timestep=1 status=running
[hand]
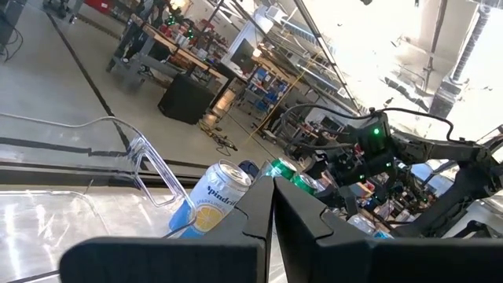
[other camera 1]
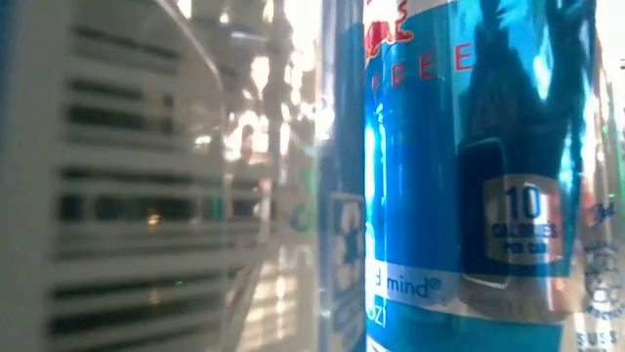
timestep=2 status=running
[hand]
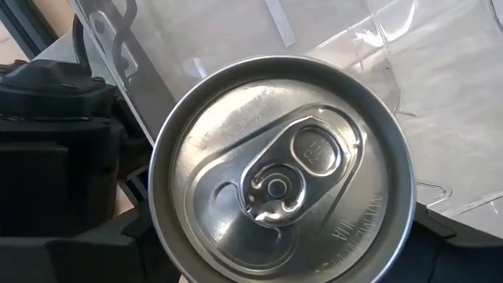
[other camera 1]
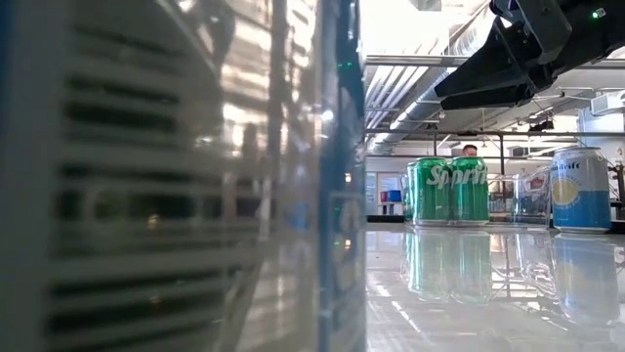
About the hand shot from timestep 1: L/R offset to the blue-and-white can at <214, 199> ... Left 6.1 centimeters
